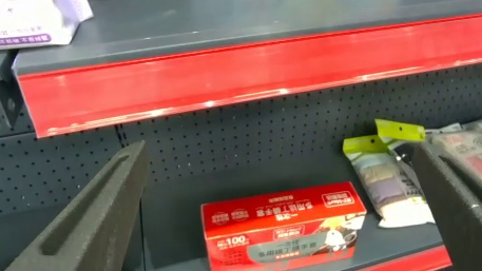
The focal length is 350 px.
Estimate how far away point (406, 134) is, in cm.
72.0
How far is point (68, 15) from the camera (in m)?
0.25
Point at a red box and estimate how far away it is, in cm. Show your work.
Position in the image: (286, 230)
Edge pixels: (206, 244), (363, 219)
Size in the image = √((363 − 206)² + (244 − 219)²) = 159 px
Physical size ≈ 23.2 cm
Distance from the camera = focal length × physical size ÷ size in the image = 350 × 23.2 ÷ 159 = 51.1 cm
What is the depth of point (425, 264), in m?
0.61
